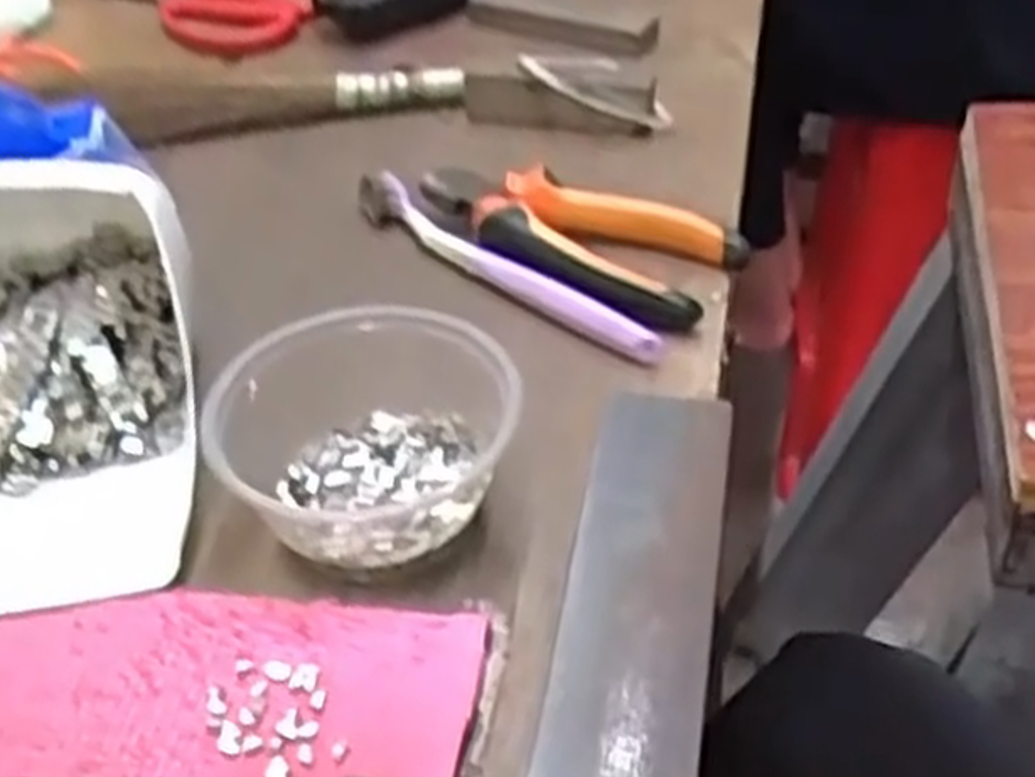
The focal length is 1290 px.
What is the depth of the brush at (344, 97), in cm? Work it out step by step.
Edges: (52, 90), (647, 133)
Physical size parallel to the image plane: about 30.9 cm
Apparent size = sqrt((647 - 52)^2 + (133 - 90)^2) = 597 px
Depth = focal length * physical size / apparent size = 1290 * 30.9 / 597 = 66.8 cm
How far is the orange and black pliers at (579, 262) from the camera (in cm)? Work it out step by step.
Edges: (422, 177), (701, 316)
Physical size parallel to the image plane: about 13.7 cm
Apparent size = sqrt((701 - 422)^2 + (316 - 177)^2) = 312 px
Depth = focal length * physical size / apparent size = 1290 * 13.7 / 312 = 56.6 cm
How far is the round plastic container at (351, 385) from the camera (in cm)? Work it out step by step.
Edges: (200, 429), (516, 429)
Physical size parallel to the image plane: about 11.3 cm
Apparent size = 516 - 200 = 316 px
Depth = focal length * physical size / apparent size = 1290 * 11.3 / 316 = 46.1 cm
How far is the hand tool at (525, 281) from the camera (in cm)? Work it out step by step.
Edges: (359, 184), (654, 364)
Physical size parallel to the image plane: about 15.1 cm
Apparent size = sqrt((654 - 359)^2 + (364 - 184)^2) = 346 px
Depth = focal length * physical size / apparent size = 1290 * 15.1 / 346 = 56.3 cm
